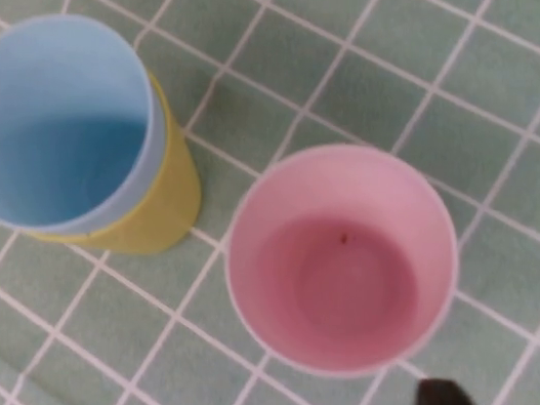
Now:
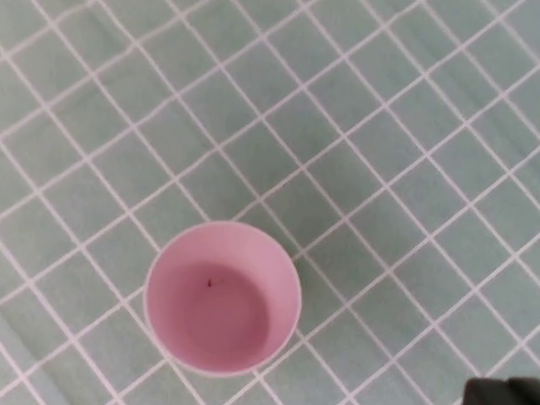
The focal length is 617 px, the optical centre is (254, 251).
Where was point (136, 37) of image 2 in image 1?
out of view
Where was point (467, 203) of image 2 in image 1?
out of view
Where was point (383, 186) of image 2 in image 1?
out of view
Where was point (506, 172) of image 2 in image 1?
out of view
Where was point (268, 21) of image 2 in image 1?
out of view
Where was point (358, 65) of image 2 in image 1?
out of view
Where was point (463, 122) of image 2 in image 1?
out of view
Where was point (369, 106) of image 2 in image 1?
out of view
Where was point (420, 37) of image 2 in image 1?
out of view
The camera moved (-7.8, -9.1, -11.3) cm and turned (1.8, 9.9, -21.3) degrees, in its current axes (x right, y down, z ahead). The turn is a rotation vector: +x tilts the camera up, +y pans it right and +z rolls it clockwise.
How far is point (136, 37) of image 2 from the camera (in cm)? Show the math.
In image 1: out of view, so can't triangulate
Depth by eye ~ 45.4 cm
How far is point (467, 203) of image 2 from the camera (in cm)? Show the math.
In image 1: out of view, so can't triangulate
Depth by eye ~ 45.0 cm
